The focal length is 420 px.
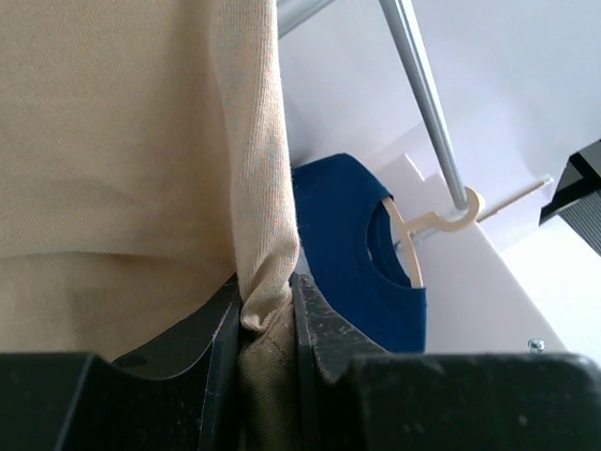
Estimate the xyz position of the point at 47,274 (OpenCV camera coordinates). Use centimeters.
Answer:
(-9.6, 1.9, 15.5)

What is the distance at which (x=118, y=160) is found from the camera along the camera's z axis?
149 mm

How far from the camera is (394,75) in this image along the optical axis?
0.763 m

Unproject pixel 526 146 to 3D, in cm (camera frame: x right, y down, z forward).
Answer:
(66.0, -23.0, 124.4)

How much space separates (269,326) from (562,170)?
1.729m

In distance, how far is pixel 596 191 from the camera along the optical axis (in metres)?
3.389

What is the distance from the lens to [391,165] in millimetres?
918

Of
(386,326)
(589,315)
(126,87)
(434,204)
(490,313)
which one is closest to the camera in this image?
(126,87)

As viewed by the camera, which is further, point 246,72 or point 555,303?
point 555,303

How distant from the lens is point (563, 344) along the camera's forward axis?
69.7cm

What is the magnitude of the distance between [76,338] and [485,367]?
168 millimetres

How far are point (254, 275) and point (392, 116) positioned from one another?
809 mm

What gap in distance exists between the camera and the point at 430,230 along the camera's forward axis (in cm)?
66.2

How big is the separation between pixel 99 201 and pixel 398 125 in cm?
81.9

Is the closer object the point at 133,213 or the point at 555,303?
the point at 133,213

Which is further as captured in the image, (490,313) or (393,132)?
(393,132)

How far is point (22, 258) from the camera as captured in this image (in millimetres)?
152

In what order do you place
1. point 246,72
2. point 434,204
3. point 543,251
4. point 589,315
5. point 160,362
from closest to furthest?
1. point 160,362
2. point 246,72
3. point 434,204
4. point 589,315
5. point 543,251

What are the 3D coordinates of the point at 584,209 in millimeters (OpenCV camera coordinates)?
(2256, -123, 3379)

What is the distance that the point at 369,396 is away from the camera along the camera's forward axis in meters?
0.032

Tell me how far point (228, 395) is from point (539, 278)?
206.1cm

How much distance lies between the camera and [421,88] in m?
0.379

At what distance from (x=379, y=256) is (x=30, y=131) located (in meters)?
0.577
